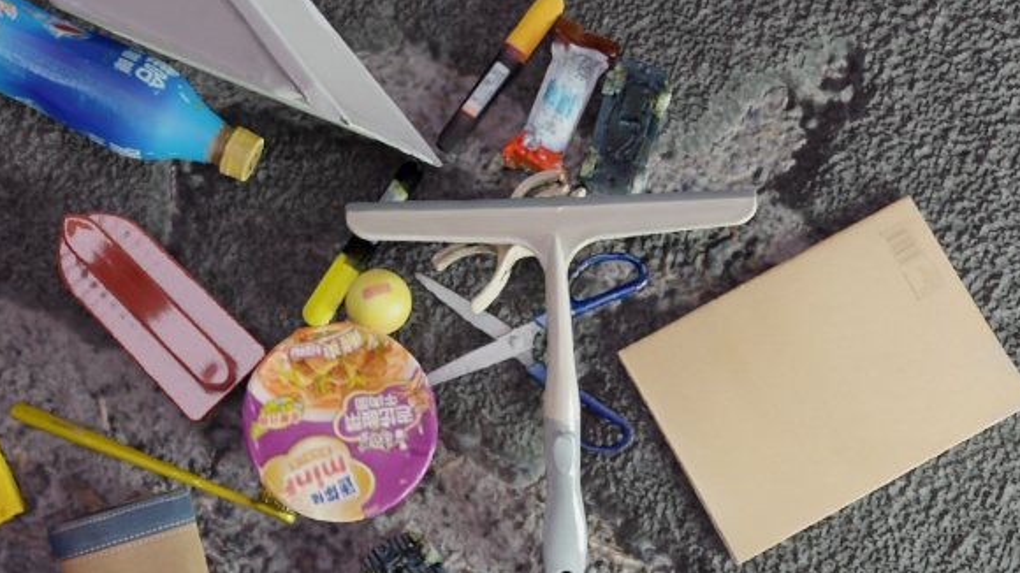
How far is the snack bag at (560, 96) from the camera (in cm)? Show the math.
Edge pixels: (591, 33), (522, 171)
Actual span across the line of sight: about 9.7 cm
Apparent span = sqrt((591 - 522)^2 + (171 - 33)^2) = 154 px
Focal length: about 1610 px
Distance = focal length * actual span / apparent span = 1610 * 9.7 / 154 = 101.4 cm
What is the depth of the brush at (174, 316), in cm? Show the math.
Edge pixels: (62, 218), (233, 389)
Actual span across the line of sight: about 14.6 cm
Apparent span = sqrt((233 - 62)^2 + (389 - 218)^2) = 242 px
Distance = focal length * actual span / apparent span = 1610 * 14.6 / 242 = 97.1 cm
